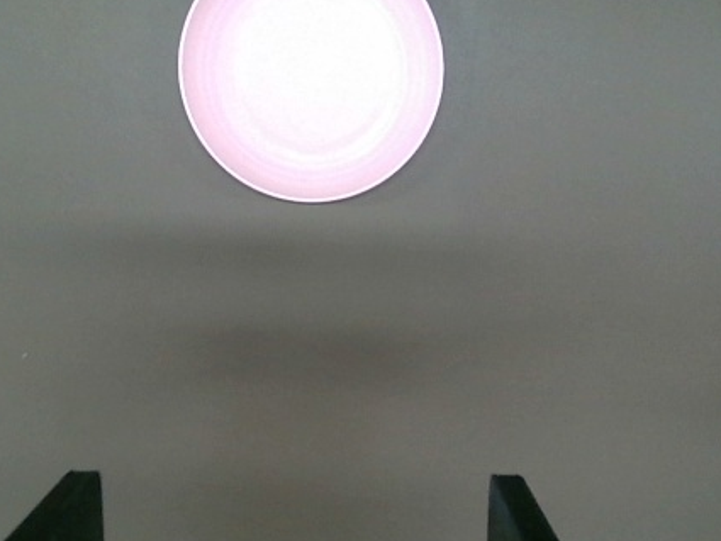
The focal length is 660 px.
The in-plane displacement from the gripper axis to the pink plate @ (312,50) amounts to 1.1 centimetres left and 17.7 centimetres up.
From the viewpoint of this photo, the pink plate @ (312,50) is 50.5 centimetres away.
